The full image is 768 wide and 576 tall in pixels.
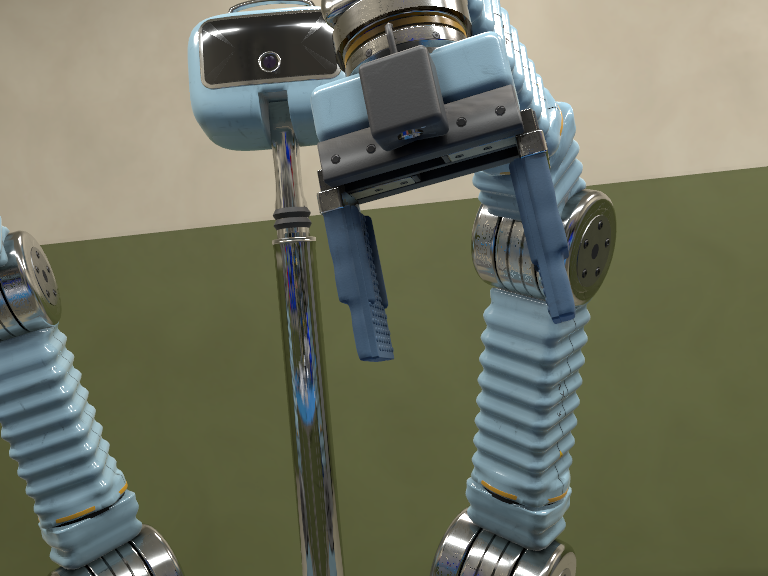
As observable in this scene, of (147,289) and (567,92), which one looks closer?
(567,92)

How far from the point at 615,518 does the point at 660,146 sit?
121.5 centimetres

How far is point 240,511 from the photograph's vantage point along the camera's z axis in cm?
244.2

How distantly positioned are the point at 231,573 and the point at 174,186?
4.459 feet

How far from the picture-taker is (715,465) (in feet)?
7.414

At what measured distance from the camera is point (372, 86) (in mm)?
308

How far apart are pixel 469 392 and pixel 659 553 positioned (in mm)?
790

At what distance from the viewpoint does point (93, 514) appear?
709mm

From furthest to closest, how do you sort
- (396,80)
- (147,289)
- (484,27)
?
(147,289)
(484,27)
(396,80)

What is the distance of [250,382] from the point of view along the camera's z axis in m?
2.444

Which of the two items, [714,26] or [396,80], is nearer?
[396,80]

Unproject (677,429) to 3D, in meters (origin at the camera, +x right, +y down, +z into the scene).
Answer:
(0.943, 0.455, 2.275)

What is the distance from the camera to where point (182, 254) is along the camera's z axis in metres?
2.479

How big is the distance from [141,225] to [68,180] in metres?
0.321

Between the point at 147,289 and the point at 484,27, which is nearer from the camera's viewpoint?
the point at 484,27

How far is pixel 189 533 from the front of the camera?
2.462 metres

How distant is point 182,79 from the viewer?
2492 mm

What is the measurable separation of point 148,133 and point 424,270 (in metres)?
1.092

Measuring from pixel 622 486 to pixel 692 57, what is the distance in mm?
1406

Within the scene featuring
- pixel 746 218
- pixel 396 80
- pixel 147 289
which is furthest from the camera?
pixel 147 289

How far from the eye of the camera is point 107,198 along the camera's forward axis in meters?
2.519

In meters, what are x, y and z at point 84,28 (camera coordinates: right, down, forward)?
(-1.074, -0.930, 2.538)

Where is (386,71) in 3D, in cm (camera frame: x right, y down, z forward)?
(0.1, -9.4, 30.8)
